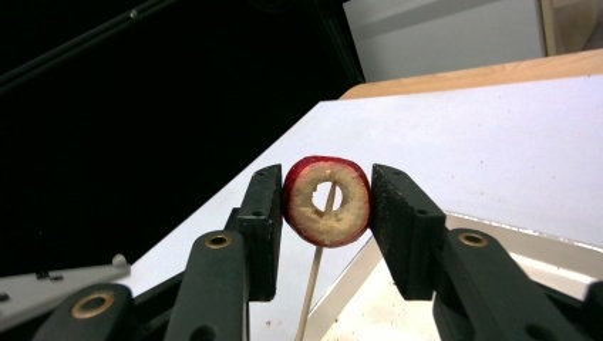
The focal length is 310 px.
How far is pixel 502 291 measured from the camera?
0.052 meters

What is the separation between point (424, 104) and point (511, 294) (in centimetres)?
39.3

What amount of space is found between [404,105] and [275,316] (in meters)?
0.323

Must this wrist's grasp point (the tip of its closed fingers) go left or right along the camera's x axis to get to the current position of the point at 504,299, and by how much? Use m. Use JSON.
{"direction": "right", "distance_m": 0.025}

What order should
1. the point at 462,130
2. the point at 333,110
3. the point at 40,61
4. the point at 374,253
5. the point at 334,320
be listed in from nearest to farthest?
the point at 334,320 → the point at 374,253 → the point at 462,130 → the point at 333,110 → the point at 40,61

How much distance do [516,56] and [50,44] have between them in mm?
1656

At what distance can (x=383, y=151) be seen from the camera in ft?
1.215

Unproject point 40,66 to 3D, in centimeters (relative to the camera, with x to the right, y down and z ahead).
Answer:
(-73.5, -29.4, 86.6)

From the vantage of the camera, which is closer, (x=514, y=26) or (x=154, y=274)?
(x=154, y=274)

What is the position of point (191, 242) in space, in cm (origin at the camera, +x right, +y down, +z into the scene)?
(-15.0, 9.8, 42.1)

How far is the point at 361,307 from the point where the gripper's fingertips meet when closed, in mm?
145

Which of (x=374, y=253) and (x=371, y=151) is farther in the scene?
(x=371, y=151)

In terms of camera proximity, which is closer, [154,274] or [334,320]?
[334,320]

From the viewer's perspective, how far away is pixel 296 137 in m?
0.535

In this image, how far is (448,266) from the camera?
0.211 ft

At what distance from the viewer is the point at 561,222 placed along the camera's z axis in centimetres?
20.0

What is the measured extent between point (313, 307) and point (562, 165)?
219 millimetres

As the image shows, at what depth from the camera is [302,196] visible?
3.24 inches

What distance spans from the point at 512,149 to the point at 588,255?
0.126 metres

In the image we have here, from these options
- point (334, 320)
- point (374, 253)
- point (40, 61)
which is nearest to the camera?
point (334, 320)

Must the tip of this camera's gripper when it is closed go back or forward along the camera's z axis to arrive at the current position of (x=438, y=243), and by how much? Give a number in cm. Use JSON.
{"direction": "back", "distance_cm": 4.3}

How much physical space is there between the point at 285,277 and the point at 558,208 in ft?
0.712

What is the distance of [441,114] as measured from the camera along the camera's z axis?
1.209ft

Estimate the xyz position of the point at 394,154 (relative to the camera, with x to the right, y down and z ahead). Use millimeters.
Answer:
(107, -18, 353)

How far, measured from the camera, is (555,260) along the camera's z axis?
17.8cm

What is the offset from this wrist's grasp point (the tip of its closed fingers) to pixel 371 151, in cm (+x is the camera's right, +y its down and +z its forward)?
(7.9, -3.0, 27.0)

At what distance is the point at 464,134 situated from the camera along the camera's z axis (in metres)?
0.319
